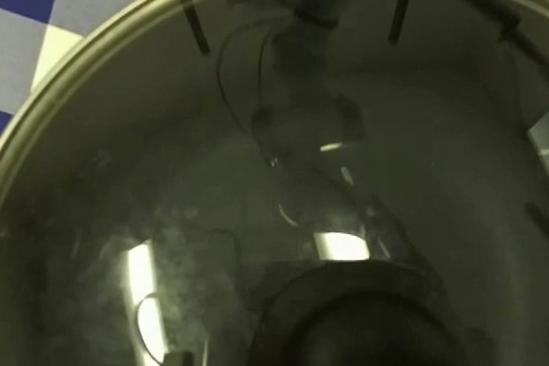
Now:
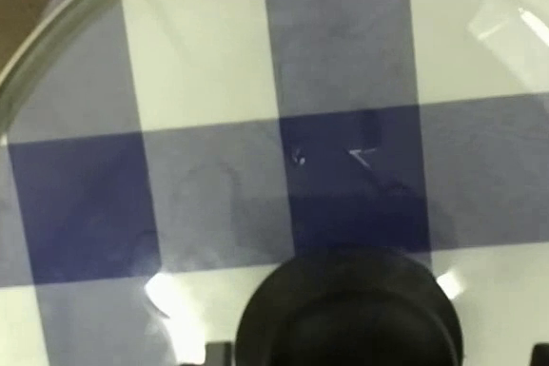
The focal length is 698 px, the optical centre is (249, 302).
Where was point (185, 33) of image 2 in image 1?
out of view
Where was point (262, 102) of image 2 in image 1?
out of view
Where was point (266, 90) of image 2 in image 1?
out of view
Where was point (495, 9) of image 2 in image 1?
out of view
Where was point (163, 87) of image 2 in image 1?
out of view
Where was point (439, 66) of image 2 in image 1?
out of view
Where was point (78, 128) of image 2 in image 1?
out of view
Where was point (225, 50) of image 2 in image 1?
out of view
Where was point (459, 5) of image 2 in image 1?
out of view
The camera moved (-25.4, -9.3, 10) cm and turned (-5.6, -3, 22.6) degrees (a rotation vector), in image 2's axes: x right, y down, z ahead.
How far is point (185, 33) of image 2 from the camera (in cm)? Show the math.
Match in image 1: out of view, so can't triangulate
Depth ≈ 20.3 cm
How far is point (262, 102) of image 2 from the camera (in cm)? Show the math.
Match in image 1: out of view, so can't triangulate
Depth ≈ 20.6 cm
